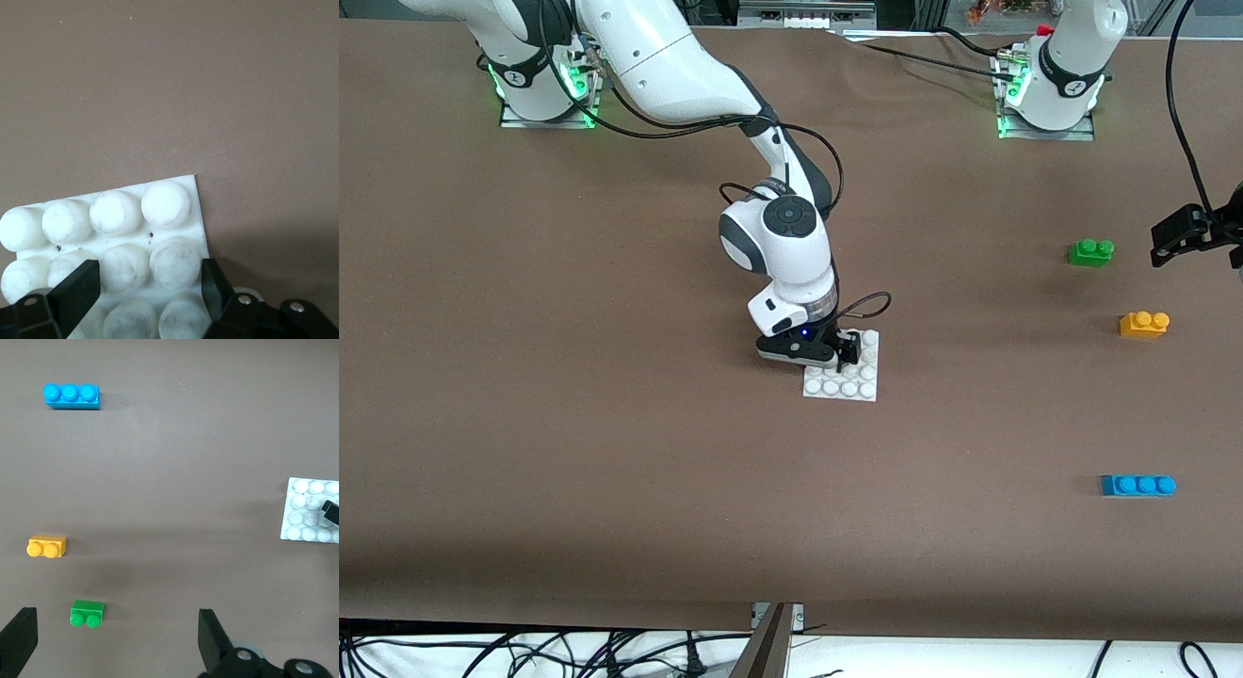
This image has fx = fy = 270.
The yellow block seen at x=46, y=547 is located 378 mm from the end effector's fingertips.
